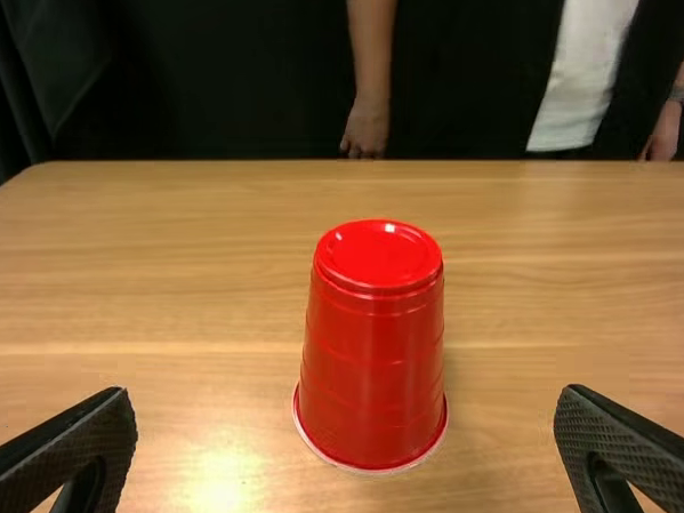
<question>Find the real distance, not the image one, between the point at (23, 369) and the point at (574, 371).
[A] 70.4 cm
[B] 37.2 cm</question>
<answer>[B] 37.2 cm</answer>
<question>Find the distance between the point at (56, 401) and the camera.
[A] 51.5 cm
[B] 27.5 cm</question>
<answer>[B] 27.5 cm</answer>
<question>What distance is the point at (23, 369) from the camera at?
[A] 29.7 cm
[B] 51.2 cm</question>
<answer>[A] 29.7 cm</answer>
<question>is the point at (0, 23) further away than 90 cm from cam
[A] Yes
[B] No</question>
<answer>[B] No</answer>
